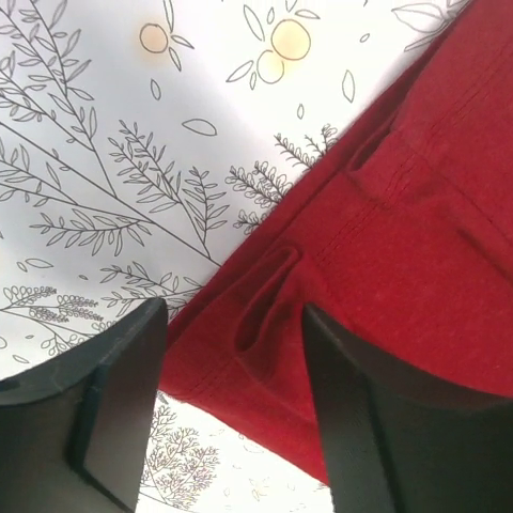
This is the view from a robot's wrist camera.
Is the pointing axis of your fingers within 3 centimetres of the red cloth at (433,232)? no
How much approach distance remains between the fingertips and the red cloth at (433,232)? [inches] Around 1.1 inches forward.
